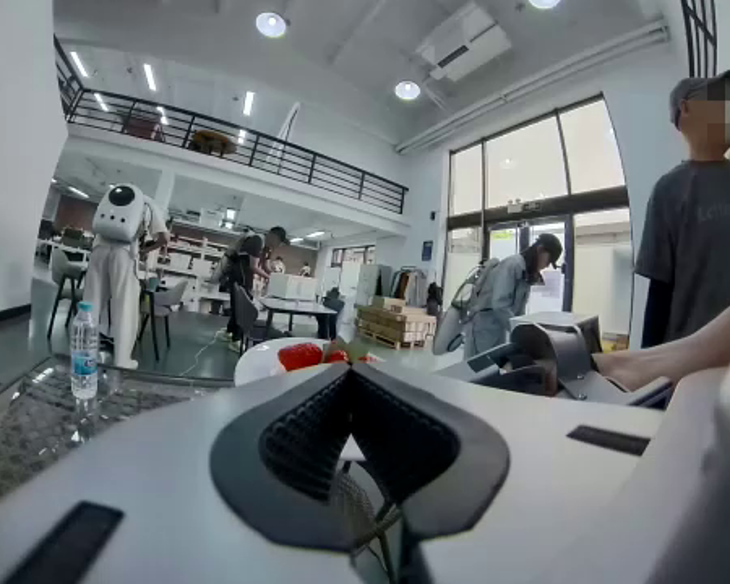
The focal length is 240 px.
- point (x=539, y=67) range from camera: 2.43 meters.
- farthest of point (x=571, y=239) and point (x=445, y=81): Point (x=445, y=81).
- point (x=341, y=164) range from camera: 4.47 meters.
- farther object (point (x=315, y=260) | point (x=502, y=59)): Point (x=315, y=260).
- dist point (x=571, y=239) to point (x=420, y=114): 4.17 meters.
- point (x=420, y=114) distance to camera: 4.69 meters.
